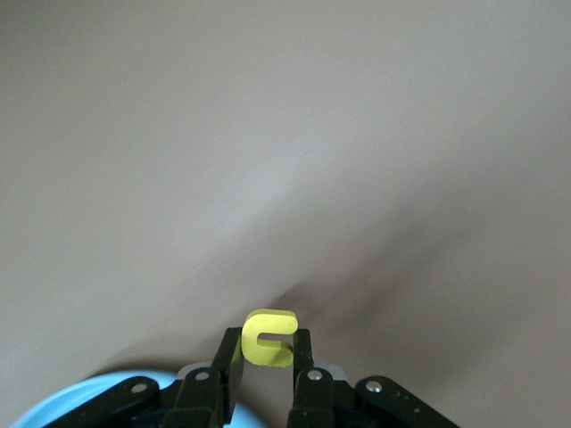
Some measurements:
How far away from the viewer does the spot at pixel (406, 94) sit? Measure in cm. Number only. 21.6
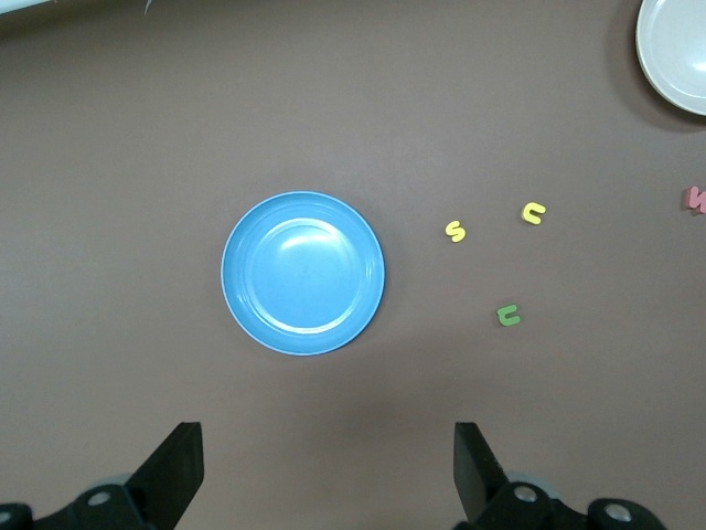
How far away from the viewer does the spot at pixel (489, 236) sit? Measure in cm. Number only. 52.5
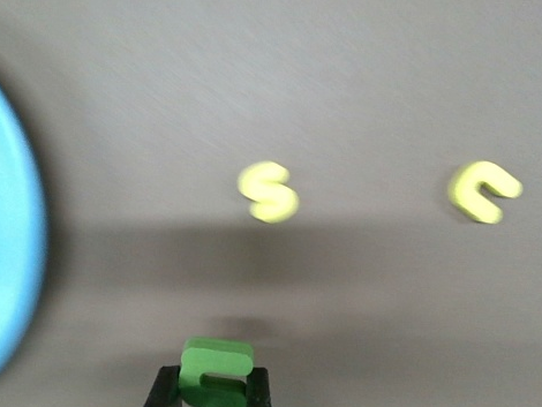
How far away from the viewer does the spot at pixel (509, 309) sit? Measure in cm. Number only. 21.7
